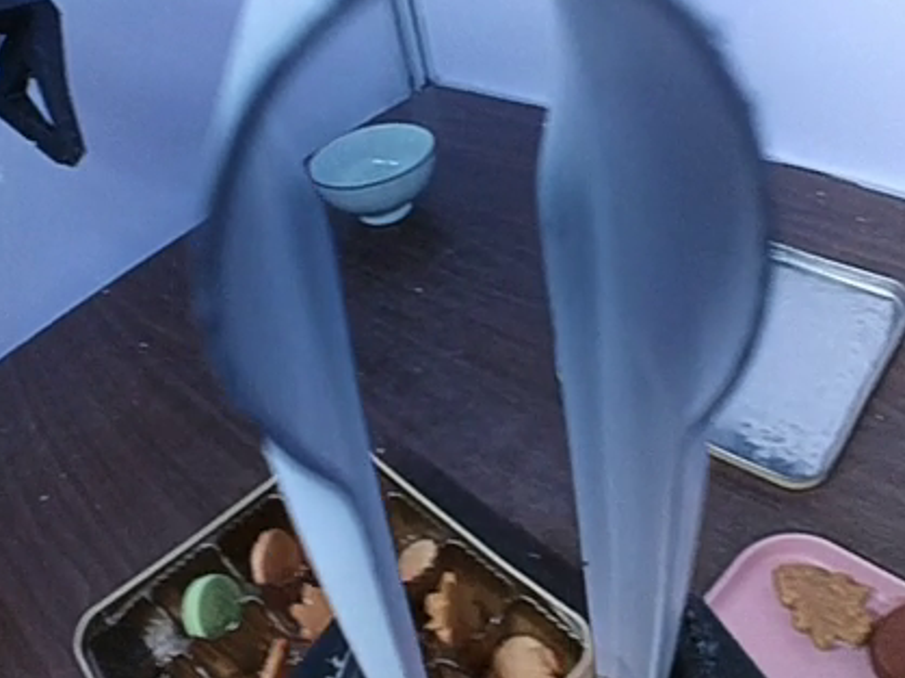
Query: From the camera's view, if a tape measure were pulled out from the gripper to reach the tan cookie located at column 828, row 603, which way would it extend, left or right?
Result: right
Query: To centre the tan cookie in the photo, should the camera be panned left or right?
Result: right
